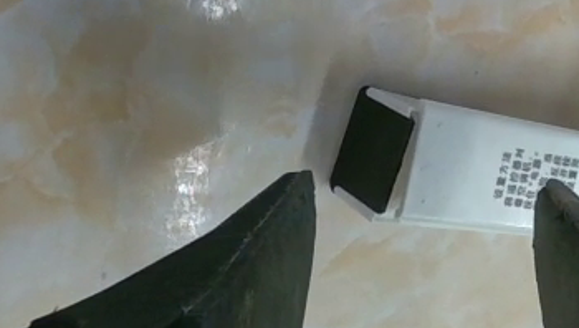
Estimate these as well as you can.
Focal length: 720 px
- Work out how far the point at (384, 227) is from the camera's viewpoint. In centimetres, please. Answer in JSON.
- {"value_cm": 20}
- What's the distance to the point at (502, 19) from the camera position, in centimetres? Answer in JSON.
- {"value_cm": 20}
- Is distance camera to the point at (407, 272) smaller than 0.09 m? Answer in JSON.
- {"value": false}
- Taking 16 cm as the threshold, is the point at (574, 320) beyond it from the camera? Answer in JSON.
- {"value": false}
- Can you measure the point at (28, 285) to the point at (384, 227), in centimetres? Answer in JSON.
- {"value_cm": 9}
